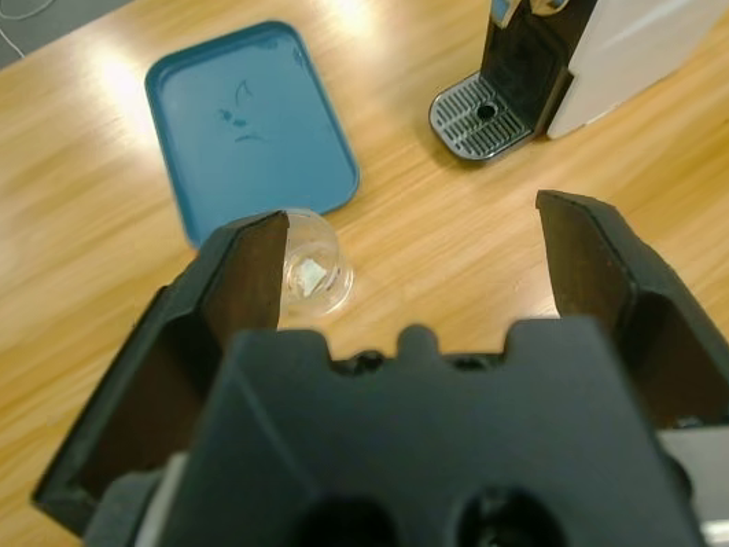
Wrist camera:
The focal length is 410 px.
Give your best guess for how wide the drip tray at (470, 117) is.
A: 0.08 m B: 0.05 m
A: 0.08 m
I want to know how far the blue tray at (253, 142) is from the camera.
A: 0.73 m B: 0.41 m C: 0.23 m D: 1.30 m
B: 0.41 m
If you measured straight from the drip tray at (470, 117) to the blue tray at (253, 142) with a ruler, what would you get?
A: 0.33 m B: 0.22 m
B: 0.22 m
